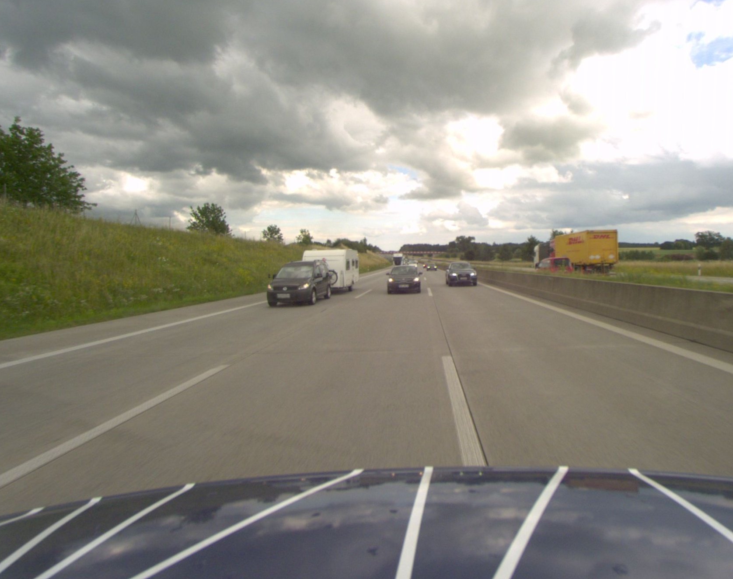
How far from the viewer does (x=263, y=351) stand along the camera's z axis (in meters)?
8.38

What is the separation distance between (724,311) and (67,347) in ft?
43.0

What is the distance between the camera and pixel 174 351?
895cm

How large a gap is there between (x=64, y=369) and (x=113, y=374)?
1242mm

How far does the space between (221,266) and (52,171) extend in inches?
487

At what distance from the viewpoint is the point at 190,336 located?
35.3 feet

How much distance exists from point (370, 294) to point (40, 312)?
1284cm

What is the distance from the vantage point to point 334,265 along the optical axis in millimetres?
21676

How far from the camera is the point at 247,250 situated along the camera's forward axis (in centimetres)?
4626

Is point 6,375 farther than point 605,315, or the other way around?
point 605,315

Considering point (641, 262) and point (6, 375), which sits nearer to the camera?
point (6, 375)

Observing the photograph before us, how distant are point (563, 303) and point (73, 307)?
1818 cm

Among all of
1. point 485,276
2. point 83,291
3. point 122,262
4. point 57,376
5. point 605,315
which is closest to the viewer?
point 57,376

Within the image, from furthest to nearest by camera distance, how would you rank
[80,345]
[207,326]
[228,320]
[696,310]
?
[228,320] → [207,326] → [80,345] → [696,310]

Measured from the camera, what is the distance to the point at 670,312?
6.97 m

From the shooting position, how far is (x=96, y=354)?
9264 mm

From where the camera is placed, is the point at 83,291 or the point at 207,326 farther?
the point at 83,291

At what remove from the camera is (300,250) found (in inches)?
2571

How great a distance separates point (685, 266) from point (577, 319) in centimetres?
3951

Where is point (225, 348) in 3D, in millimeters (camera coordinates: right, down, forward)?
(-2778, 1202, 8916)

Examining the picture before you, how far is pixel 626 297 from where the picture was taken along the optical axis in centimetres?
866

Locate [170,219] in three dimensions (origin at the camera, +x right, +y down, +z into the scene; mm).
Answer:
(-16973, -6372, 38742)

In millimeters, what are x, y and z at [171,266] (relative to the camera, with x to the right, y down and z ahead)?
(-12334, -1627, 28568)
